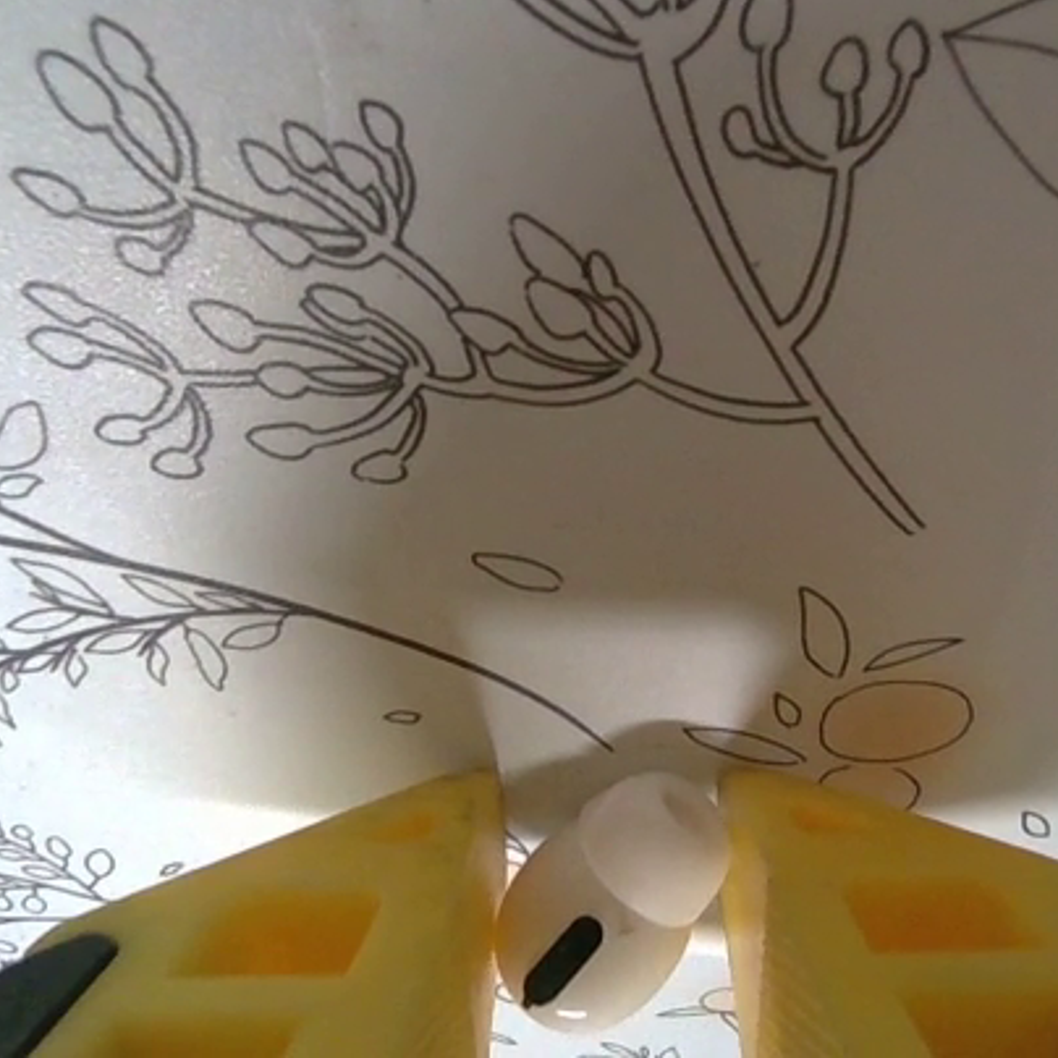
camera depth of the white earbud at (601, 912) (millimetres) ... 83
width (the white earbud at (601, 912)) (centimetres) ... 1.5
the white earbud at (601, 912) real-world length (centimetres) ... 2.2
